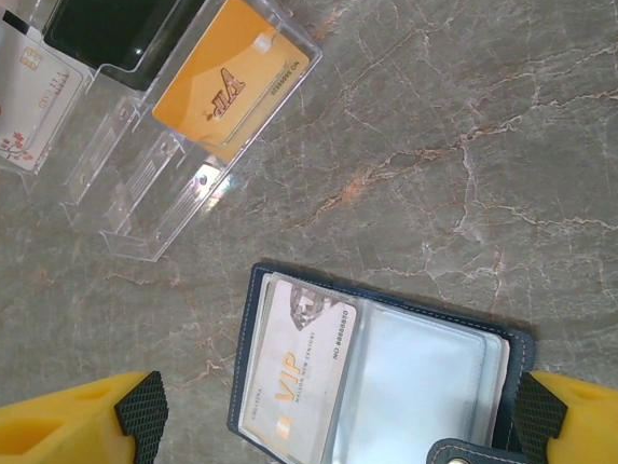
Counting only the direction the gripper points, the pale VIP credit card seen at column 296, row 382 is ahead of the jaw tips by 10 centimeters.
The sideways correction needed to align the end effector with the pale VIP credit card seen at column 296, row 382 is 2 centimeters left.
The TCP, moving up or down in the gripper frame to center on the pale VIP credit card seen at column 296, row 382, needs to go 10 centimeters down.
